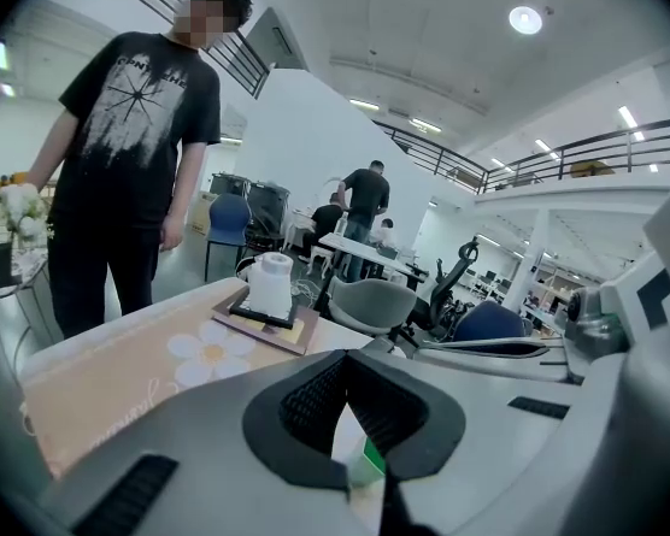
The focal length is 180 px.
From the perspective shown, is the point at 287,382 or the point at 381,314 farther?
the point at 381,314

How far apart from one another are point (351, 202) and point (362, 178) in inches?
11.82

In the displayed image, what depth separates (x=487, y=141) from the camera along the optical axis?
3269 millimetres

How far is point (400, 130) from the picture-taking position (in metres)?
3.78

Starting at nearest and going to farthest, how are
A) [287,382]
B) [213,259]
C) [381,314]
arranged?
1. [287,382]
2. [381,314]
3. [213,259]

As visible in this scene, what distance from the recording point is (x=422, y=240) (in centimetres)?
450.5

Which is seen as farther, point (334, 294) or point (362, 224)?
point (362, 224)

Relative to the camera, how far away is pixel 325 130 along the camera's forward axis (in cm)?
273.1

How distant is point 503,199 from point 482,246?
5.991 ft

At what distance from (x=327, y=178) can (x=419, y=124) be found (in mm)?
3404

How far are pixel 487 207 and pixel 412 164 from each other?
252.0 cm

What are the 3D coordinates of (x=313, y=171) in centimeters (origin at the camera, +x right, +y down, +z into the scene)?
(-38.3, -170.0, 296.1)

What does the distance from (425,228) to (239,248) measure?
4405 mm

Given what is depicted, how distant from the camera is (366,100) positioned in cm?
379.5

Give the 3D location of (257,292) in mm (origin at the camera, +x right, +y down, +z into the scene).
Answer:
(-176, 55, 395)

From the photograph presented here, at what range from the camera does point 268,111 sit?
2631 millimetres

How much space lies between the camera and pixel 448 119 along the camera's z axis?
3.39 m

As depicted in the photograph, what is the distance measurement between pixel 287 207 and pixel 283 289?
293.6 centimetres

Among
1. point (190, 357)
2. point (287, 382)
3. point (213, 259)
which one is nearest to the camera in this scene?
point (287, 382)

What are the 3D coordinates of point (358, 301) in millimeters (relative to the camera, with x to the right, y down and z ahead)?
(106, 154, 812)

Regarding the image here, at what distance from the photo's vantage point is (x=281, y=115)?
265.0 centimetres

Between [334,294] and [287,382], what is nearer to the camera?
[287,382]

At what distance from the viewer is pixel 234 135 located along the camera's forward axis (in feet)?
10.18
